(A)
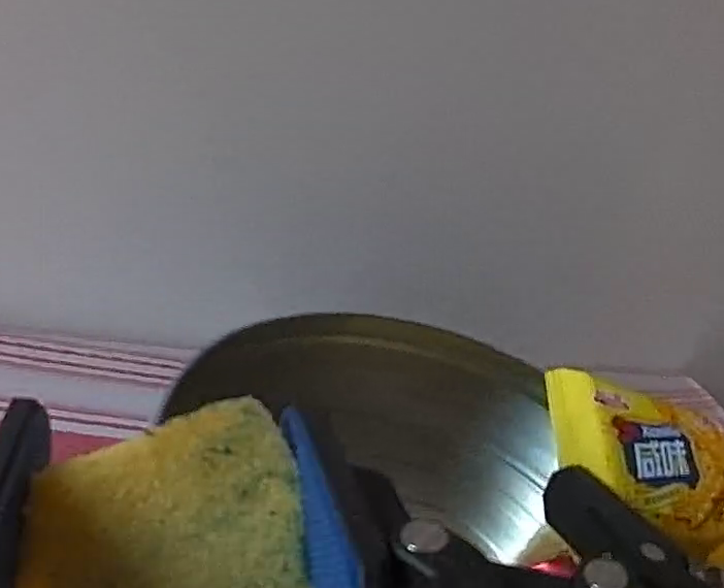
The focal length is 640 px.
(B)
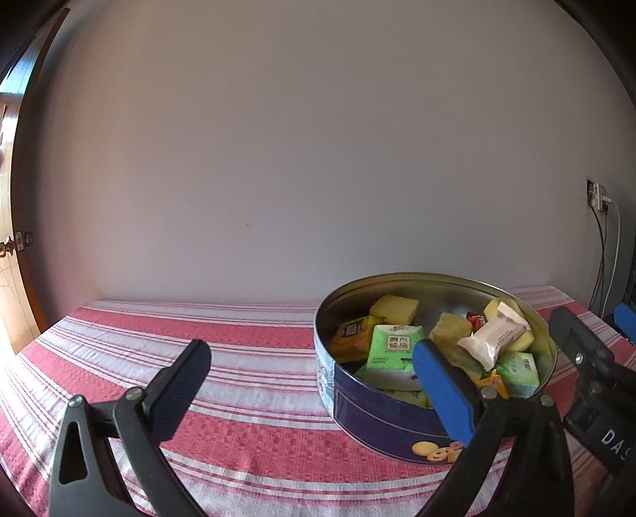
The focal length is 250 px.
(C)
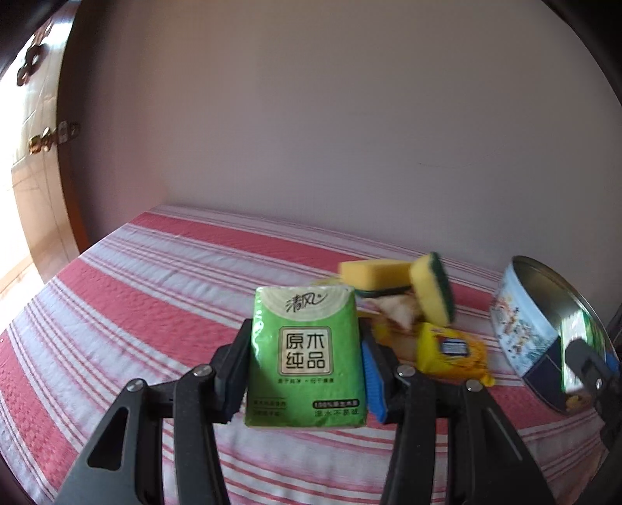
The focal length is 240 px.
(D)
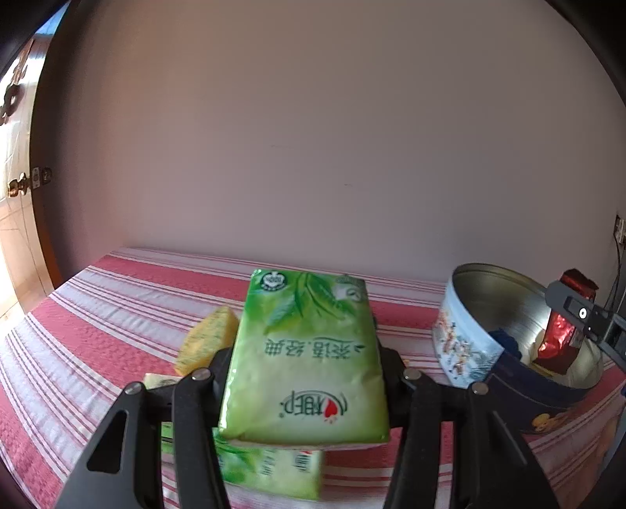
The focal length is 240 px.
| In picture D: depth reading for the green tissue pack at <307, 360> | 3.3 in |
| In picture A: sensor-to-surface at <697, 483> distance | 4.9 in |
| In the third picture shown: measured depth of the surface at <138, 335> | 7.1 in |
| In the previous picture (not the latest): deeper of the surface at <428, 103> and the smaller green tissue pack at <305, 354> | the surface at <428, 103> |
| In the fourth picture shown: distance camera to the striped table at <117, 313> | 9.8 in |
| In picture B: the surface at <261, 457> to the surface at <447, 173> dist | 14.9 in |
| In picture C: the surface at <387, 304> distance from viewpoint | 8.8 in |
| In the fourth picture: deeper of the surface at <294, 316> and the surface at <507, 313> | the surface at <507, 313> |
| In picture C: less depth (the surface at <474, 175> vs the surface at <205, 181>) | the surface at <474, 175> |
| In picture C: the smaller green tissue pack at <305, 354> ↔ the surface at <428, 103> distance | 14.7 in |
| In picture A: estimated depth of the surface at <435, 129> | 15.0 in |
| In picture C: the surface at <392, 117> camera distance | 11.6 in |
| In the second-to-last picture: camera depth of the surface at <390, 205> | 14.6 in |
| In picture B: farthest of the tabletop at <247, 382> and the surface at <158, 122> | the surface at <158, 122> |
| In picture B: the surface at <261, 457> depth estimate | 6.0 in |
